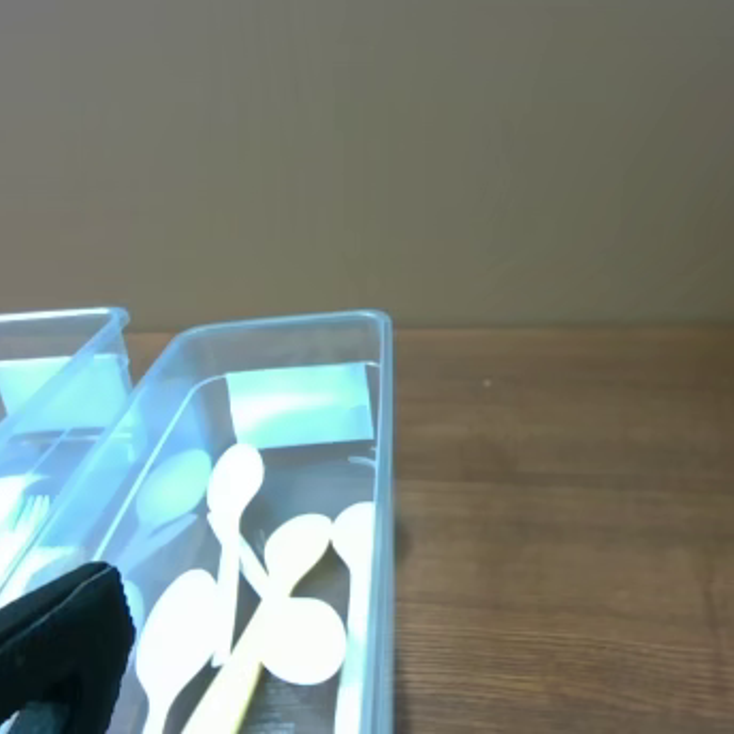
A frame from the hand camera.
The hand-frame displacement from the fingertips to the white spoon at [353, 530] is 2.4 inches to the left, 6.9 inches down and 9.0 inches forward.
